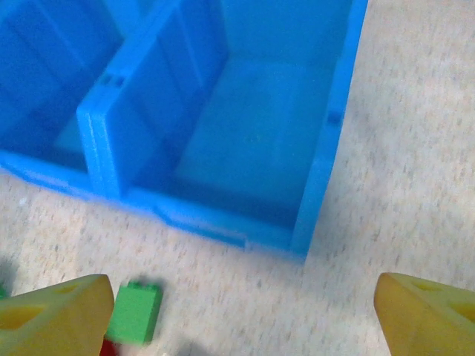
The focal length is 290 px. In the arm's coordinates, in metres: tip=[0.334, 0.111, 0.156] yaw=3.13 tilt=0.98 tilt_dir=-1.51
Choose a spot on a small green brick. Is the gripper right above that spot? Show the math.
Small green brick: at (132, 322)
Going straight down, the gripper lands at: (262, 321)
Offset right in the picture: about -0.095 m
Offset up in the picture: about -0.001 m
Picture right, in the arm's axes = (cos(yaw), sin(yaw)) = (cos(3.13), sin(3.13)) = (-1.000, 0.012)
Picture up, in the arm's axes = (-sin(yaw), cos(yaw)) = (-0.012, -1.000)
Move = offset right * picture right + offset up * picture up = -0.095 * (-1.000, 0.012) + (-0.001) * (-0.012, -1.000) = (0.095, 0.000) m
Target = tip + move = (0.334, 0.111) + (0.095, 0.000) = (0.429, 0.111) m
Length of the move = sqrt(0.095^2 + 0.000^2) = 0.095 m
Lined up (within 0.02 m)? 0.095 >= 0.02, so no
